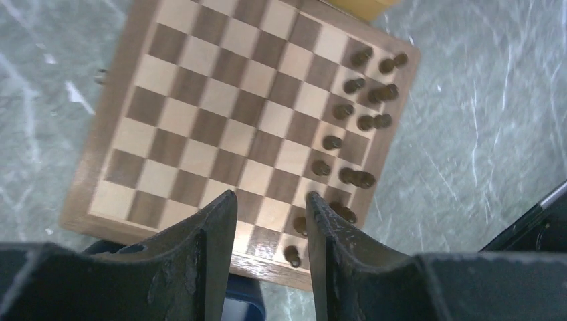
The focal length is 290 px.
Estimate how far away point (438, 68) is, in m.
0.349
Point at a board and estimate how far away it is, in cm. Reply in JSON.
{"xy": [231, 69], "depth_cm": 27.8}
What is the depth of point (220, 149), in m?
0.281
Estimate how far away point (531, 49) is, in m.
0.372
